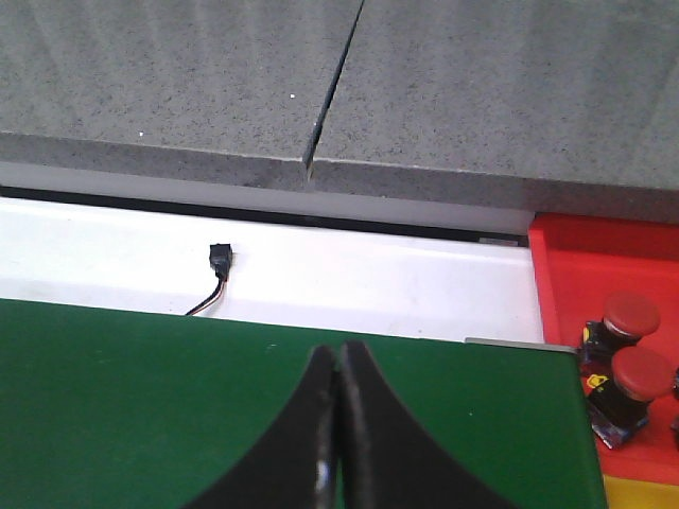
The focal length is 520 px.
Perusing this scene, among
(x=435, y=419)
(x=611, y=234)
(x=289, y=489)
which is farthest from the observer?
(x=611, y=234)

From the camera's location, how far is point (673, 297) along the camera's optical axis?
482 millimetres

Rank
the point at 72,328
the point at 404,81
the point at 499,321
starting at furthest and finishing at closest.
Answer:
the point at 404,81
the point at 499,321
the point at 72,328

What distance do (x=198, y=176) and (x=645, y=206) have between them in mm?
414

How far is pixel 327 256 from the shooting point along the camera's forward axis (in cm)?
52.8

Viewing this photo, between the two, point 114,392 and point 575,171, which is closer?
point 114,392

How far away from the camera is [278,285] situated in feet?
1.649

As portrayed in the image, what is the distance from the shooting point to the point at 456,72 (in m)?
0.599

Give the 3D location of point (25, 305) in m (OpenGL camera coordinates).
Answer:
(-0.237, -0.049, -0.403)

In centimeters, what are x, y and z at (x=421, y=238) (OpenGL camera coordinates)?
(8.9, 0.4, -54.5)

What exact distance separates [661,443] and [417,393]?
0.194m

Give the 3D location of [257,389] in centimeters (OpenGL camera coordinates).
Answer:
(-5.3, -9.9, -35.1)

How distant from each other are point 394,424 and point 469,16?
2.373 ft

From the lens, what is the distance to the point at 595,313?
0.470m

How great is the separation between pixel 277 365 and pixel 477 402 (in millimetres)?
136

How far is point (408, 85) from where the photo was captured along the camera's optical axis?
0.581 m

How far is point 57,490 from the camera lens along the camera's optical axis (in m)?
0.310

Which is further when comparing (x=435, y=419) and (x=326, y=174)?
(x=326, y=174)

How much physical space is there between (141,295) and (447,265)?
29.6 centimetres

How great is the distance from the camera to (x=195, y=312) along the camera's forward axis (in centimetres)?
47.1

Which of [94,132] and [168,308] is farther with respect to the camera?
[94,132]

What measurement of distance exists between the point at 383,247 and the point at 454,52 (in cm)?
27.0

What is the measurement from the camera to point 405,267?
51.5 centimetres
